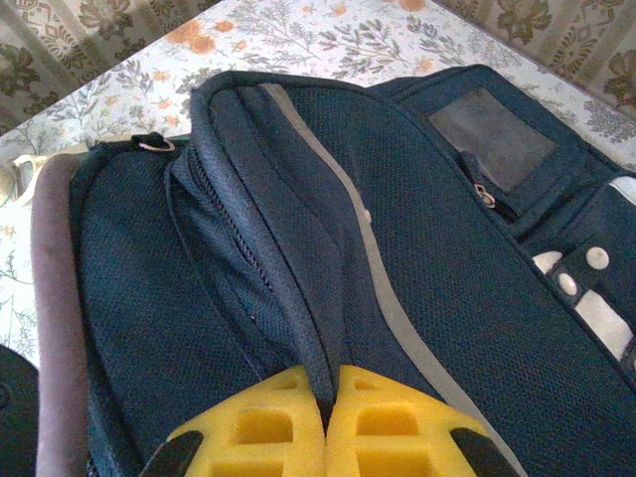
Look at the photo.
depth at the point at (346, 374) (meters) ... 0.084
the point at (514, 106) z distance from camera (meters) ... 0.404
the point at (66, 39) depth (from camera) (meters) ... 0.492
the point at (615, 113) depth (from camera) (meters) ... 0.387
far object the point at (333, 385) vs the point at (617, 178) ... point at (617, 178)
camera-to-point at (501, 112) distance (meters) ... 0.399
